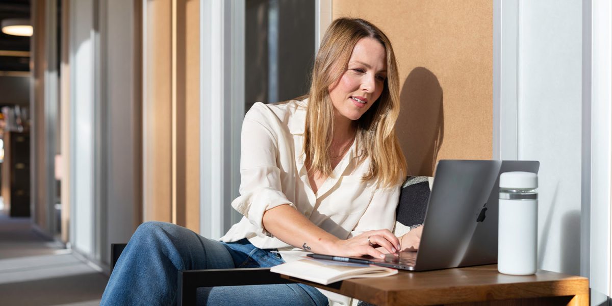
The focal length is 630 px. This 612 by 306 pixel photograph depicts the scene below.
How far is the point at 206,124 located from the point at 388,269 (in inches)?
95.3

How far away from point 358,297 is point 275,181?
759mm

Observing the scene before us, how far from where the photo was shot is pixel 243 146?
1842mm

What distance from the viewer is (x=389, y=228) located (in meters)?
1.88

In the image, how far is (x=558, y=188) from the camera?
151 centimetres

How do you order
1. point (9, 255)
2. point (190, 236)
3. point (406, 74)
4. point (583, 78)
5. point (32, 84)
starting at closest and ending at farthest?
point (583, 78) < point (190, 236) < point (406, 74) < point (9, 255) < point (32, 84)

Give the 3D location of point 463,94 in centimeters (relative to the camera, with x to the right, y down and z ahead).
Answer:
(47, -17, 185)

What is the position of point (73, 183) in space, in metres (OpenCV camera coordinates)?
(-2.32, 0.30, 6.26)

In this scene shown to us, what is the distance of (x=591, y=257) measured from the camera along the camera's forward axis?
4.64 ft

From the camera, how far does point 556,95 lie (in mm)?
1522

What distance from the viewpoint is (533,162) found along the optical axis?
1.31 meters

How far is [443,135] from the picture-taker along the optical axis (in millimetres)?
1950

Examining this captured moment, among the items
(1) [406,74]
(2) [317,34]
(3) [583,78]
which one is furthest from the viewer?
(2) [317,34]

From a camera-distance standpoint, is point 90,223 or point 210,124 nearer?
point 210,124

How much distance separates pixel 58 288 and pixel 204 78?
6.38 feet

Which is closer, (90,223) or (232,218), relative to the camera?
(232,218)

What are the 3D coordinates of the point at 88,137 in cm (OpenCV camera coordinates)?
(-201, -14, 579)

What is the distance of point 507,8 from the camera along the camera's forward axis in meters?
1.66

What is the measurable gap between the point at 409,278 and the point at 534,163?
0.42 metres

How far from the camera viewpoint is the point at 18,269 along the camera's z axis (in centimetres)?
521

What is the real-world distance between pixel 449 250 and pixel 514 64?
26.0 inches

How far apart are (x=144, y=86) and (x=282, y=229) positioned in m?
3.13

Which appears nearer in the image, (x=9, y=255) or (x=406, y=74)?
(x=406, y=74)
